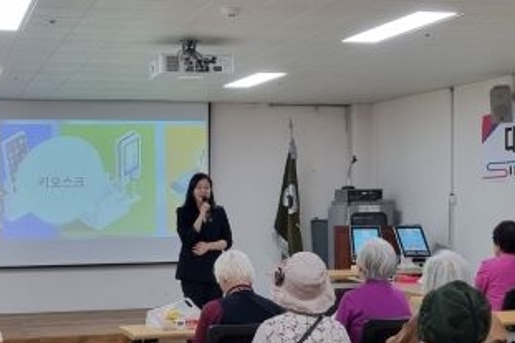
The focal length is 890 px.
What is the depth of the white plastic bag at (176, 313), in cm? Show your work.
Edge pixels: (146, 313), (200, 313)
Real size ~ 30.0 cm
Size in pixels = 200 - 146 = 54 px
Depth = focal length * real size / size in pixels = 890 * 30.0 / 54 = 494.4 cm
